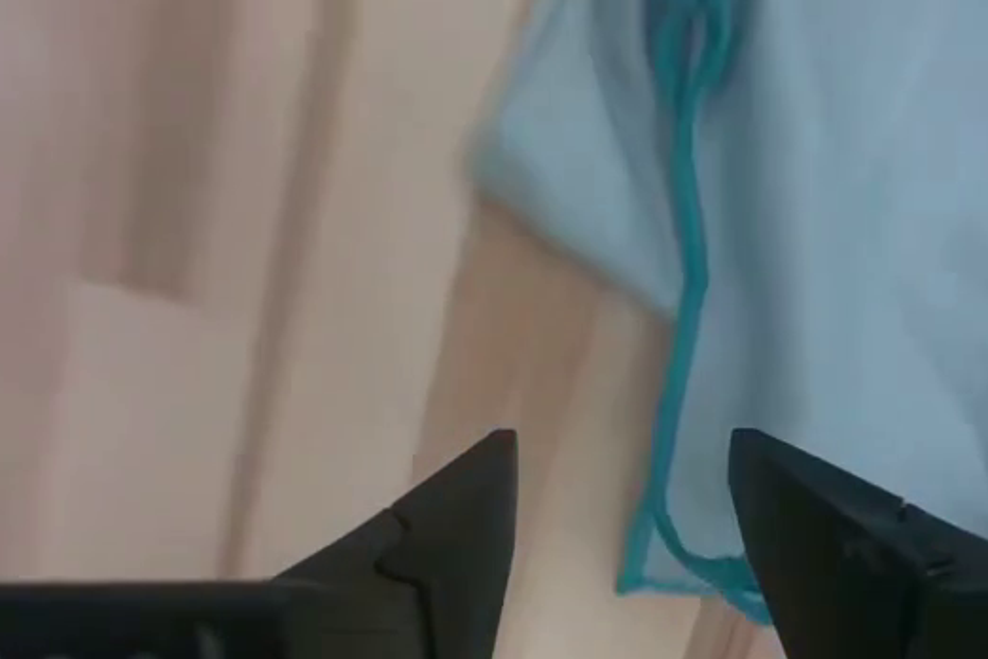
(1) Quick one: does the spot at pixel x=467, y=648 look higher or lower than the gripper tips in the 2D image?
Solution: Lower.
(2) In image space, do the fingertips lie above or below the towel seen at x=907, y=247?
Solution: Below.
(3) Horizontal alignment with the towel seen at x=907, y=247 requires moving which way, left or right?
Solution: Right.
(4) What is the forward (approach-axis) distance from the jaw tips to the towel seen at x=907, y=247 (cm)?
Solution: 6.7 cm.
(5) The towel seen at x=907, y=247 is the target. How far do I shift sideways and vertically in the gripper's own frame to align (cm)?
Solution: Right 8.0 cm, up 2.2 cm.
